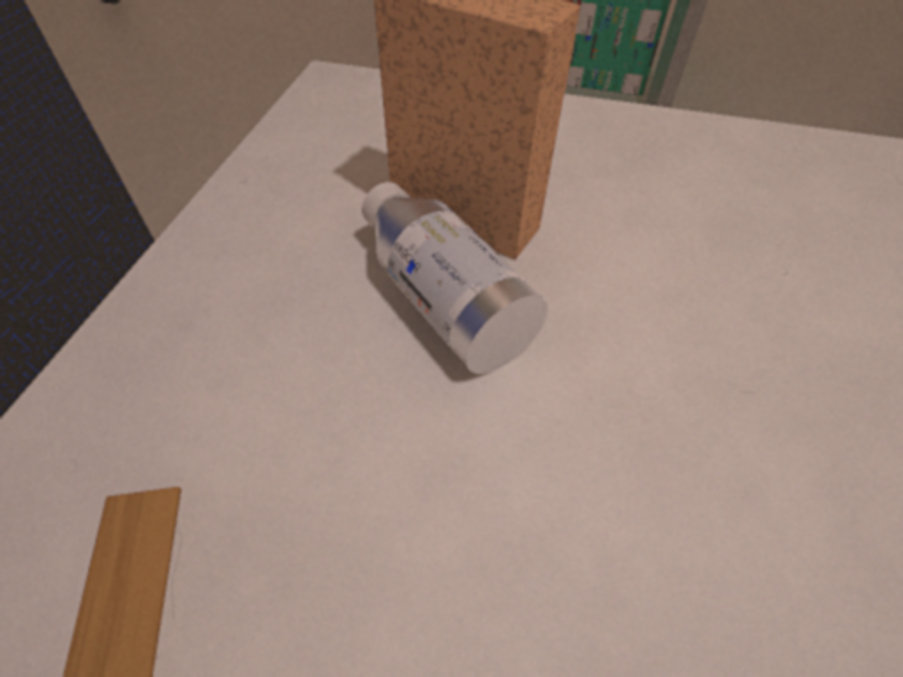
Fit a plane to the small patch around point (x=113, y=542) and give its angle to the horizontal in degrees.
around 0°
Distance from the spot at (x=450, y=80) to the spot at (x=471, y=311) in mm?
around 125 millimetres
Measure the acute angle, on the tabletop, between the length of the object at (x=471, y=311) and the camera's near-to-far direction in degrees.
around 35°
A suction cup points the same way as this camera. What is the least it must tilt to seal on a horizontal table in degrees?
around 38°
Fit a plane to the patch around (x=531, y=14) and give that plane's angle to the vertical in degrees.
around 90°
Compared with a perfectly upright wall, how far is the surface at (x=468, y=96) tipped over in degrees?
around 0°
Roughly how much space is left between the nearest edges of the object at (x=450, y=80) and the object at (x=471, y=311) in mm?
around 10 millimetres
